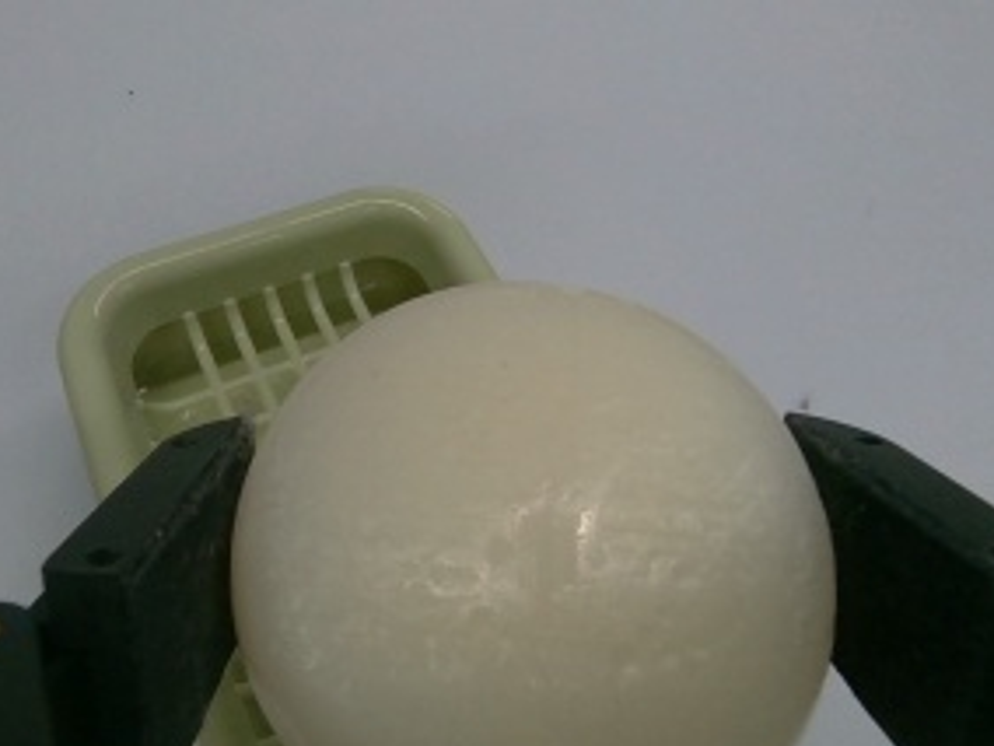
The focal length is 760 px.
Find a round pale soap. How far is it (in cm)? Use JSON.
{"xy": [533, 562], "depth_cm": 6.9}
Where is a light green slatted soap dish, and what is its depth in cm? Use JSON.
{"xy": [197, 327], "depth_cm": 15.8}
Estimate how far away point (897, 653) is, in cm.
7.6
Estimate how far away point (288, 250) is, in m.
0.16
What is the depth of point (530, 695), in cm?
6.6
